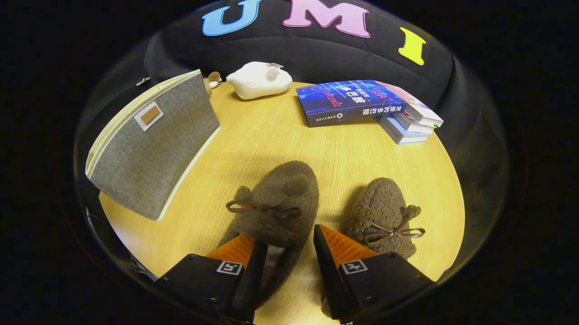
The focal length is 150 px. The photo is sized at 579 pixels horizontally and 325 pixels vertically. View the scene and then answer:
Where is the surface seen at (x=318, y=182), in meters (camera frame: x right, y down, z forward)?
(0.040, 0.026, 0.234)

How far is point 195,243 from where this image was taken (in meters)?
0.166

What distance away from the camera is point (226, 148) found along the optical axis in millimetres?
282

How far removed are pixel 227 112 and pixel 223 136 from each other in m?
0.126

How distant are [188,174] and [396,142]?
474 millimetres

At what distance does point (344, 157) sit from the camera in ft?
0.875

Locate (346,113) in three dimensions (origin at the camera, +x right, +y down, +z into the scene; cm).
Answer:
(11.5, -13.6, 28.8)

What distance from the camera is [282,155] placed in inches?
10.59

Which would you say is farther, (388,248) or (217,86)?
(217,86)

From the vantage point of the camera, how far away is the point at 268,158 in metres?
0.266

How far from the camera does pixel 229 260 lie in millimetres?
75

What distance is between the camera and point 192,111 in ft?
0.649

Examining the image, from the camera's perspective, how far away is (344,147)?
28.2 cm

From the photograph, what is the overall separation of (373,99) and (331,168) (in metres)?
0.234

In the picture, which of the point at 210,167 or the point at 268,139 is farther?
the point at 268,139

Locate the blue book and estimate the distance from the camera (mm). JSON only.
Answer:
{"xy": [348, 101], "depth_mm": 295}

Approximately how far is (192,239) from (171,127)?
20.8 cm

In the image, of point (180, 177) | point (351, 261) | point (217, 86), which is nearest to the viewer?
point (351, 261)
